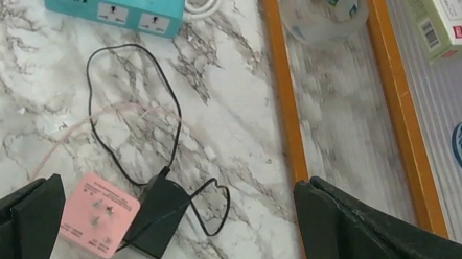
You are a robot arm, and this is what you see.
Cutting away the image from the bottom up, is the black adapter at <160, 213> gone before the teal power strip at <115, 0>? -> Yes
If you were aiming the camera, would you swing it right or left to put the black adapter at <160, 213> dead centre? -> Left
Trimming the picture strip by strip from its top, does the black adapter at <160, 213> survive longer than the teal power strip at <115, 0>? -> Yes
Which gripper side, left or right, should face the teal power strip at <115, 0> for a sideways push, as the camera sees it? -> Left
